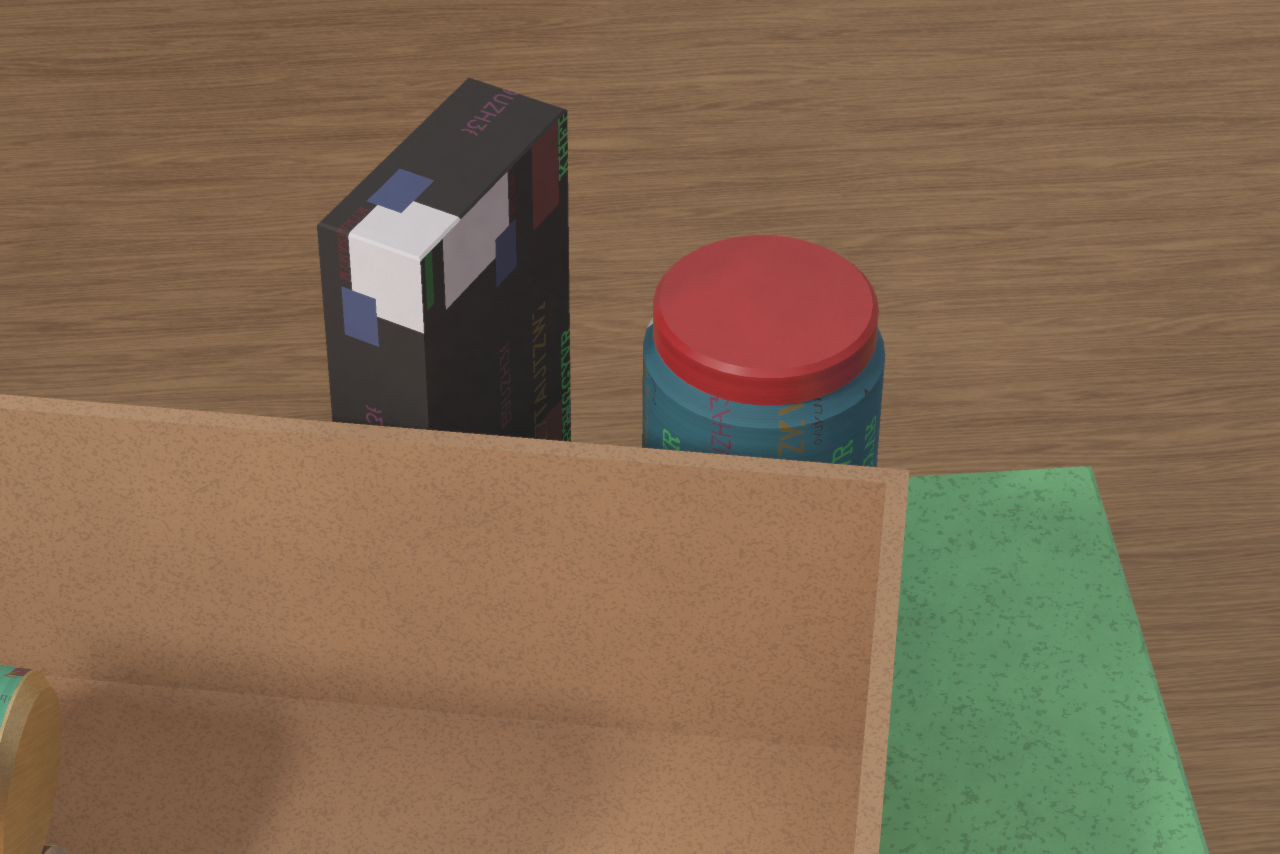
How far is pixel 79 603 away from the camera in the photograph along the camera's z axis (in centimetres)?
99.8

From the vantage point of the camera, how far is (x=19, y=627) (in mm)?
1009

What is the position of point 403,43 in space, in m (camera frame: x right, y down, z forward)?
(-0.183, -0.296, 2.392)

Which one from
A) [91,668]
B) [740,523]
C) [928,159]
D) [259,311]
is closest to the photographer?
[740,523]

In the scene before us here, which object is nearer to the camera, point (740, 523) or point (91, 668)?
point (740, 523)

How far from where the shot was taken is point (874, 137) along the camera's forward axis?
230.3 cm

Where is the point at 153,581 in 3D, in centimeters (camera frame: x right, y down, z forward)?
(-15.5, 4.9, 98.8)

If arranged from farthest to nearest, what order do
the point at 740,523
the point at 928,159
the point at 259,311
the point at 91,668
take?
1. the point at 928,159
2. the point at 259,311
3. the point at 91,668
4. the point at 740,523

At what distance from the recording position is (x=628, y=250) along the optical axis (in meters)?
2.199

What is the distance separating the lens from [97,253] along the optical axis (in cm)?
219.3

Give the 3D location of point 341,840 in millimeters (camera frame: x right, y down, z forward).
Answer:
(-94, 130, 970)

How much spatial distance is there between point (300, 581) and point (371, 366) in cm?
8.1

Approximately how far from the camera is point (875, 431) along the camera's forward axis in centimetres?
100.1

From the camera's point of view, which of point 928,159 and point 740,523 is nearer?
point 740,523

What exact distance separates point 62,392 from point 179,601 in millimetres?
1116

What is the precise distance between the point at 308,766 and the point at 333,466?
10.9 centimetres

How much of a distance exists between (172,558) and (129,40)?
58.04 inches

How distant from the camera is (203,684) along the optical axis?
101.7 cm

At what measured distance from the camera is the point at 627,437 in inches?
80.64

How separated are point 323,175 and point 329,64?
5.59 inches

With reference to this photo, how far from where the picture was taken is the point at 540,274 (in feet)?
3.228

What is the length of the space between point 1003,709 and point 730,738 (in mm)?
92
